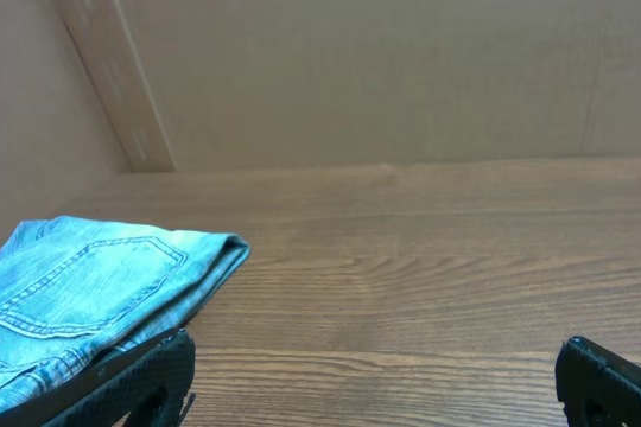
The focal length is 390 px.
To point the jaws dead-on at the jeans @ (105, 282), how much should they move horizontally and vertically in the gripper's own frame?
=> left by 0.256 metres, down by 0.142 metres
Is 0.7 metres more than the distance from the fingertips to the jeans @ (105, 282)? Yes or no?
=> yes
